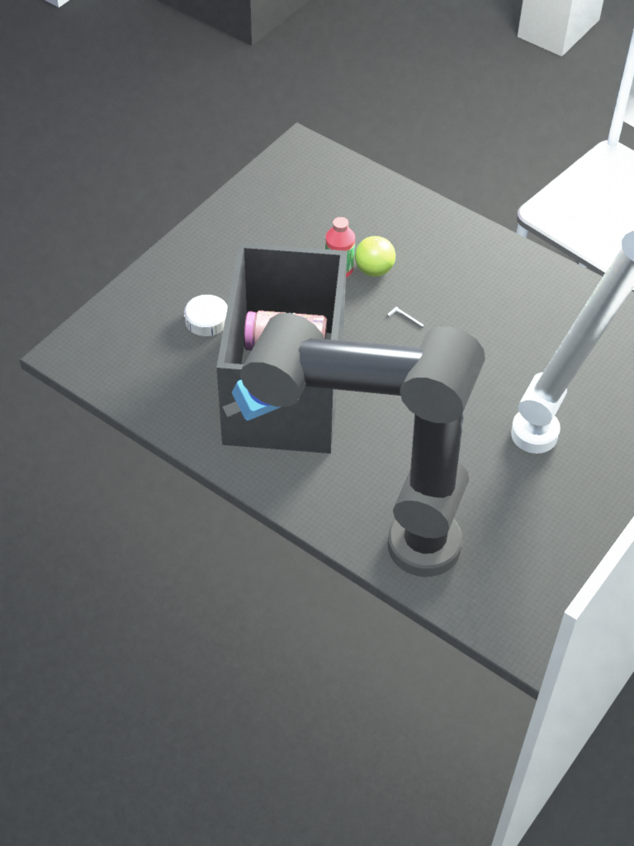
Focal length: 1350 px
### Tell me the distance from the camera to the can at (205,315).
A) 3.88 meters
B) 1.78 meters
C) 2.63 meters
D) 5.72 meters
C

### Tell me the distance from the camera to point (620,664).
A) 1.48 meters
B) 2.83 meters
B

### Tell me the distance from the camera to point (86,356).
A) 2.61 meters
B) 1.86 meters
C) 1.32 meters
A

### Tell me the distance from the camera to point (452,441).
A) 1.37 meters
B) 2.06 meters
B

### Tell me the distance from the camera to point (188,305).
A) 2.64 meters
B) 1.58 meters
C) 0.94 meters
A

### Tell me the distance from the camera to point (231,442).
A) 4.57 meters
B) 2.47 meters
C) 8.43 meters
B

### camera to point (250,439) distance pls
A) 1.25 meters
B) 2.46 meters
B

